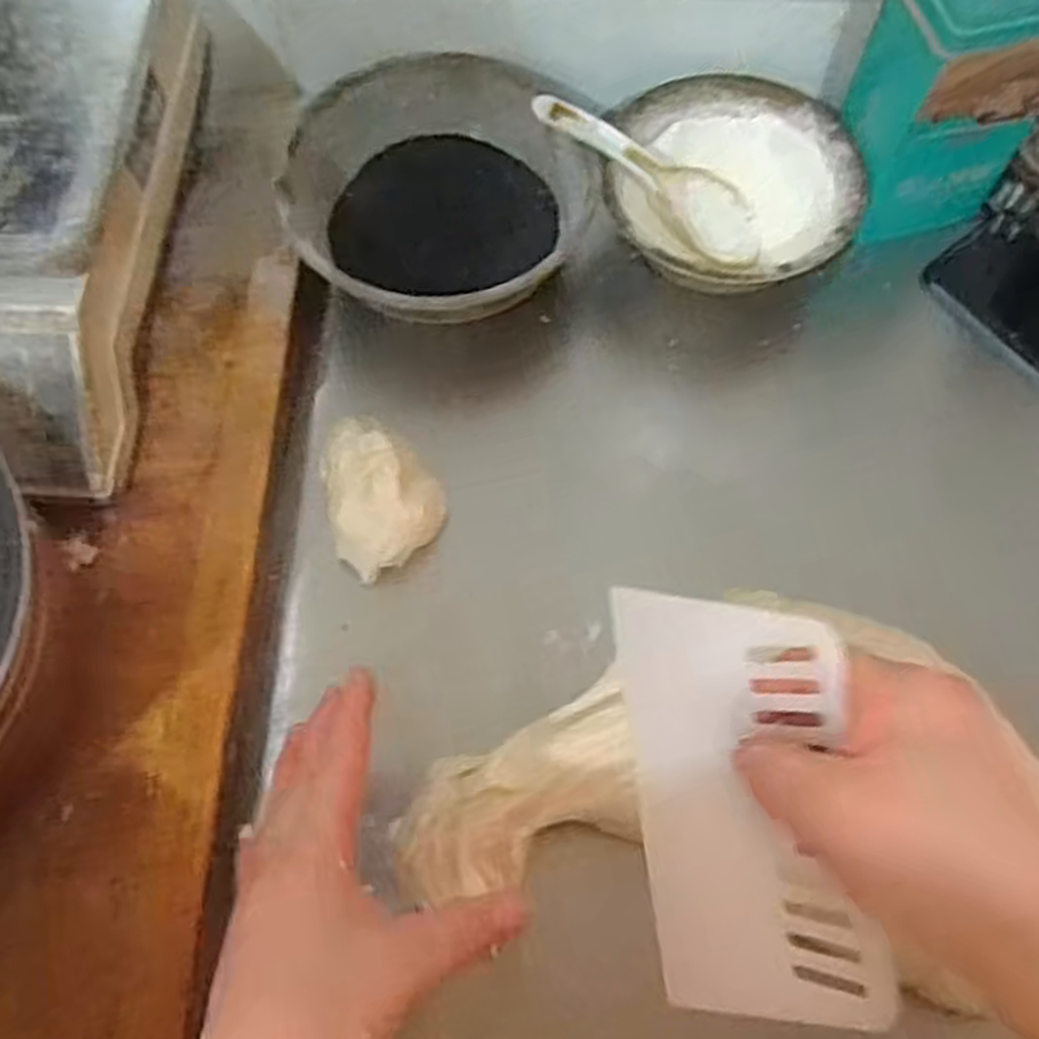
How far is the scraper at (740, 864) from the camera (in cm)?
36.9
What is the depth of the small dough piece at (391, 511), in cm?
56.7
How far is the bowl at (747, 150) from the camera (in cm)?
64.8
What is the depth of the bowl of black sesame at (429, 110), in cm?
64.5
